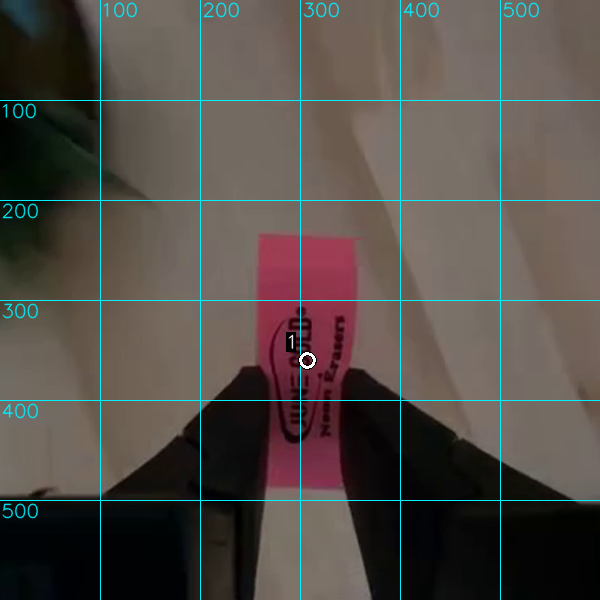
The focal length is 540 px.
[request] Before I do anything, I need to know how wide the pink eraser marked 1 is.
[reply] My estimate is 0.017m.
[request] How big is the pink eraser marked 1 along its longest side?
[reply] About 0.051m.
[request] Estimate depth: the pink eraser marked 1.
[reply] About 0.105m.
